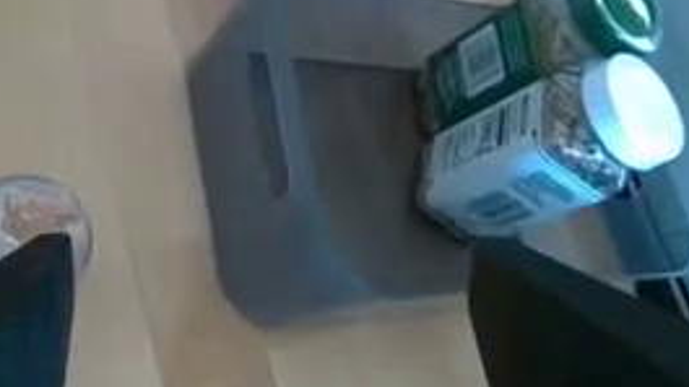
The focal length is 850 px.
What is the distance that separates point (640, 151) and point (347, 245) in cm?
12.2

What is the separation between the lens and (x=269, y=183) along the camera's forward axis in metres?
0.298

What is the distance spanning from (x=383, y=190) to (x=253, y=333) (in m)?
0.102

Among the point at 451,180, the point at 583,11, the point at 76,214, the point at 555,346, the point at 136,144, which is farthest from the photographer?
the point at 451,180

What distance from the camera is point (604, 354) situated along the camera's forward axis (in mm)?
83

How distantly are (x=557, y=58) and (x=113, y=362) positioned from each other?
0.220 metres

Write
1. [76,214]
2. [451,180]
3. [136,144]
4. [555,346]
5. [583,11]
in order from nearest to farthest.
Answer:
[555,346] < [76,214] < [136,144] < [583,11] < [451,180]

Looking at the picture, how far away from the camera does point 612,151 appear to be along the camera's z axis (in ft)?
1.125

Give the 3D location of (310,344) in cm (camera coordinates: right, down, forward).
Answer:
(-1.5, 6.1, 34.9)

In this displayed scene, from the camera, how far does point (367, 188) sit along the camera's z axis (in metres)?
0.395

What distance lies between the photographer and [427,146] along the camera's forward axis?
1.362 ft

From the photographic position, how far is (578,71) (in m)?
0.361

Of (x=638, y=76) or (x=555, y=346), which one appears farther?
(x=638, y=76)

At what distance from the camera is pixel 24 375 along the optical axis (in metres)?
0.082

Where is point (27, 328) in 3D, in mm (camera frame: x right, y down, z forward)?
(-32, 14, 82)

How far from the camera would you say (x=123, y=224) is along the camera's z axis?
31.5 cm

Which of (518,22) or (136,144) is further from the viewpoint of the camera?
(518,22)

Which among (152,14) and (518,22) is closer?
(152,14)

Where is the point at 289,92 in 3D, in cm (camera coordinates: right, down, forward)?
(-1.9, -3.5, 29.0)

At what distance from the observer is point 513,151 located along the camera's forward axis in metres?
0.365

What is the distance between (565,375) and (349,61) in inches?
13.14

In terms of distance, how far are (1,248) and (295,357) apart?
14.6cm

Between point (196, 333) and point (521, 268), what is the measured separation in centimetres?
23.7
